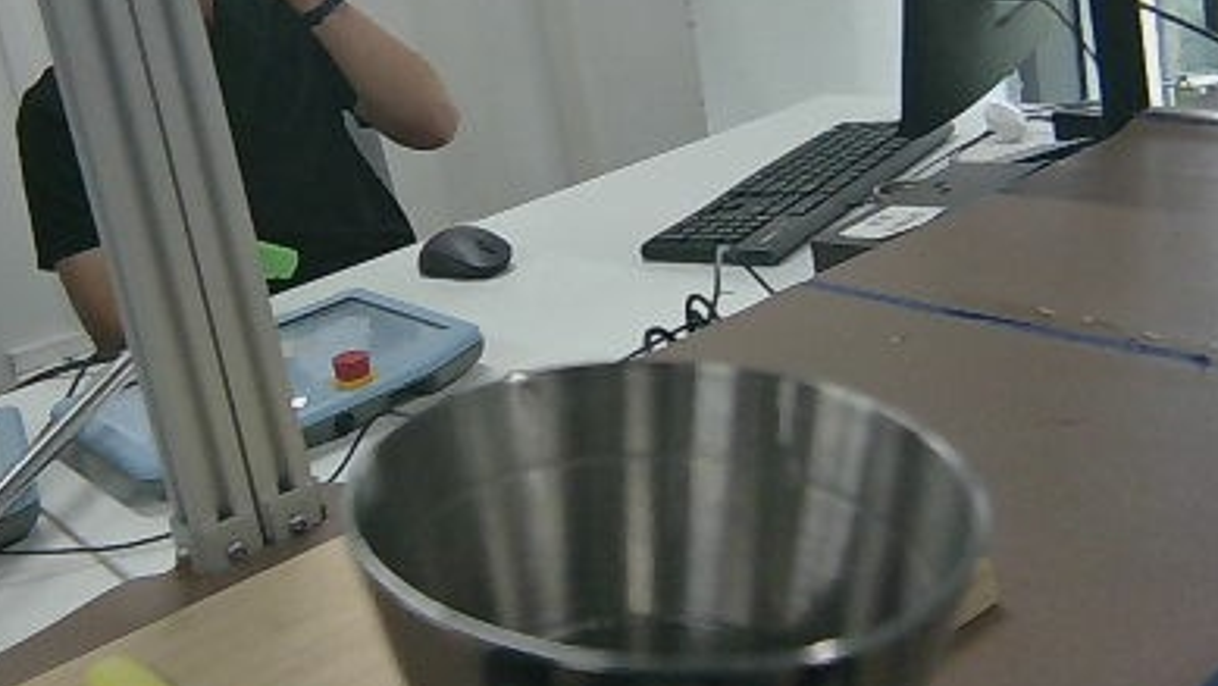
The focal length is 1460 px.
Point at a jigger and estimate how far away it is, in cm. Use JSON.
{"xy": [665, 587], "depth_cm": 13.7}
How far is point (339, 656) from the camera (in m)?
0.55
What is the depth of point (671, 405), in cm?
13.4
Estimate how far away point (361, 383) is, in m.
1.10
